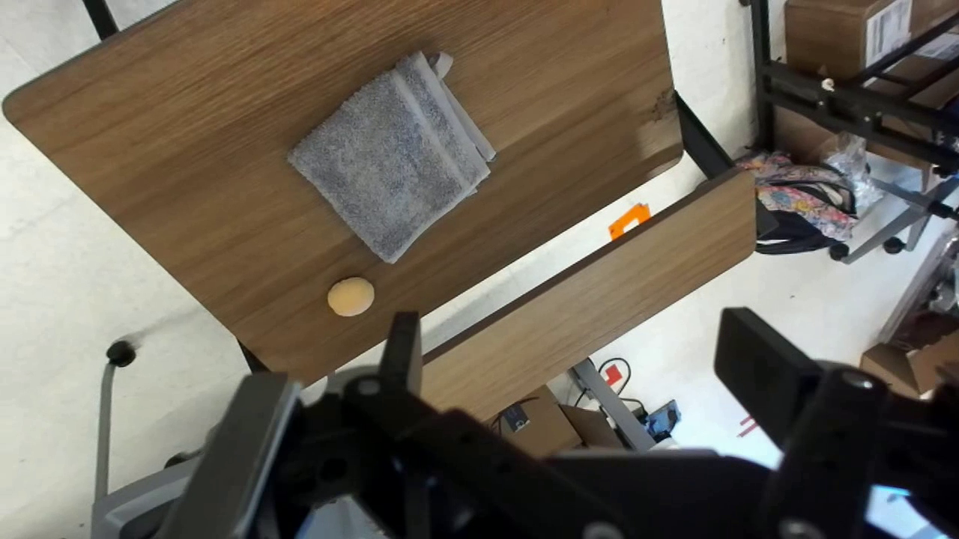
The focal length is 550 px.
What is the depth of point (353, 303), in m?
0.657
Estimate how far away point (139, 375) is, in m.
1.413
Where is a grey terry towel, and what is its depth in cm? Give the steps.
Position in the image: (394, 158)
Edges: (337, 211), (458, 103)
Size in the image = sqrt((458 - 337)**2 + (211 - 103)**2) = 162 px
Real size ~ 17.5 cm
Distance from the camera = focal length * real size / size in the image = 550 * 17.5 / 162 = 59.4 cm
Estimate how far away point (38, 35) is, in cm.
99.4
